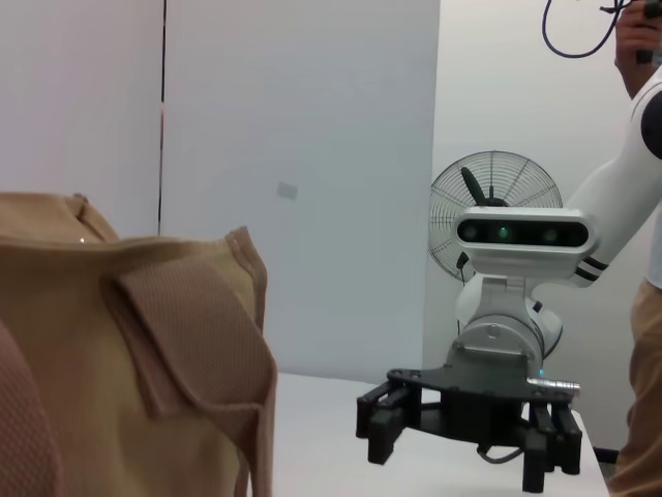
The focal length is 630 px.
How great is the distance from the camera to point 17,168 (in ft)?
2.158

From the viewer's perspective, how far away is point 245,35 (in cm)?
88.2

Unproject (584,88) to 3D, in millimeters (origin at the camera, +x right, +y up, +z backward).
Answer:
(941, 588, -2296)

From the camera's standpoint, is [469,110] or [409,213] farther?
[469,110]

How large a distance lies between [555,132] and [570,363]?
0.870 meters

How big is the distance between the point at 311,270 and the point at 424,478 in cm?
39.8

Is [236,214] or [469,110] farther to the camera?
[469,110]

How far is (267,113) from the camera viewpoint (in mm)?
898

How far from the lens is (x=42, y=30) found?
2.239 feet

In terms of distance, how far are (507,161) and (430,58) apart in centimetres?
163.6

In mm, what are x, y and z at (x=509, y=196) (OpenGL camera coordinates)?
(700, 208, -2391)

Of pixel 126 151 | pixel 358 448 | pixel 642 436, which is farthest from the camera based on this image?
pixel 642 436

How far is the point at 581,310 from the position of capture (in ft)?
7.782

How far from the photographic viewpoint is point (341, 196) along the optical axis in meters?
0.888

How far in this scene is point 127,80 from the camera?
0.835 m

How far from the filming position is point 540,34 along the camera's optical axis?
2.297 m

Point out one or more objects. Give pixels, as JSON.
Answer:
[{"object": "fan", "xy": [497, 202]}]

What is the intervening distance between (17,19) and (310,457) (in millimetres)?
530
